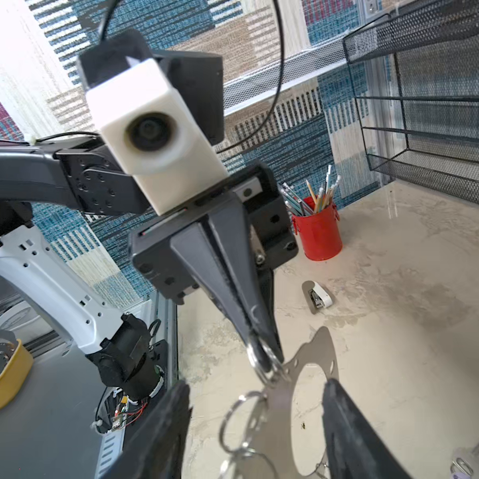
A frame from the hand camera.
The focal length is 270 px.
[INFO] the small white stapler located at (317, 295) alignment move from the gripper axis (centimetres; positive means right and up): [11.3, -23.6]
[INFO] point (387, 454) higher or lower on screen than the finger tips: lower
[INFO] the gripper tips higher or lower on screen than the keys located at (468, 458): higher
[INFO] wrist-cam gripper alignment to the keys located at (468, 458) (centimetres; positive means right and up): [22.2, -23.3]
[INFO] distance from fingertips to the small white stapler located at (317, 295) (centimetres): 43.9
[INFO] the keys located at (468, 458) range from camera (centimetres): 28.2
